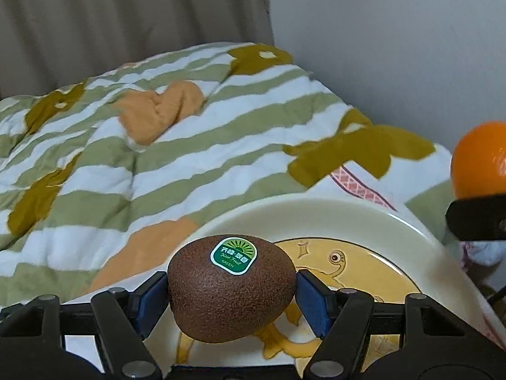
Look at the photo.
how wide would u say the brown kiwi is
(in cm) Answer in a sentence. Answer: The span of the brown kiwi from edge to edge is 5.6 centimetres.
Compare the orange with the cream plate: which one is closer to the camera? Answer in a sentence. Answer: Of the orange and the cream plate, the lower depth value goes to the orange.
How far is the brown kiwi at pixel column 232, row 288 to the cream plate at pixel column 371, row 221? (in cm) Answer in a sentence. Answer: The distance from the brown kiwi to the cream plate is 12.4 centimetres.
